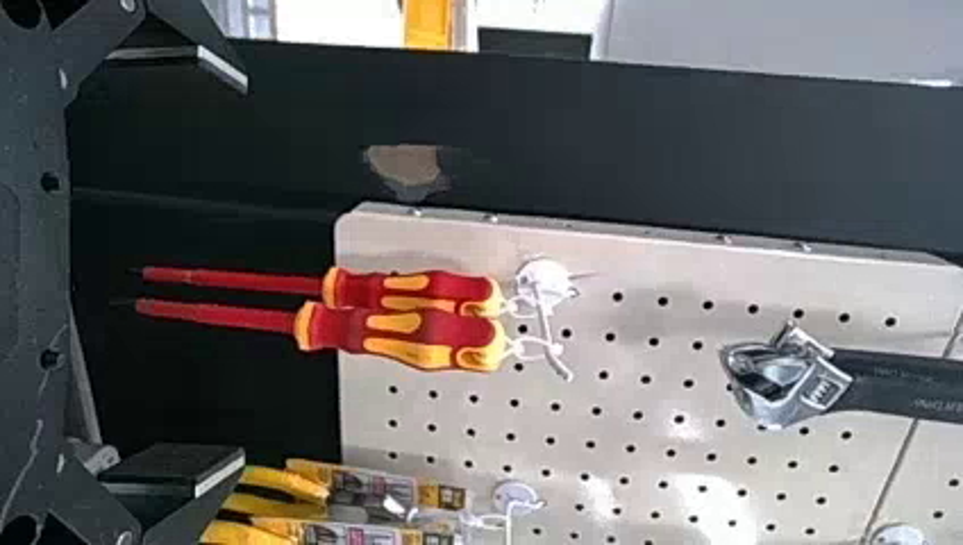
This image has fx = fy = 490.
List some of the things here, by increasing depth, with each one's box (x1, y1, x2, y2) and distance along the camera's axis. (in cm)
- adjustable wrench: [720, 322, 963, 429]; 22.8 cm
- white pegboard hook: [516, 257, 579, 382]; 31.2 cm
- white pegboard: [874, 422, 963, 545]; 35.0 cm
- white pegboard: [336, 204, 963, 545]; 35.1 cm
- white pegboard hook: [461, 481, 547, 545]; 37.2 cm

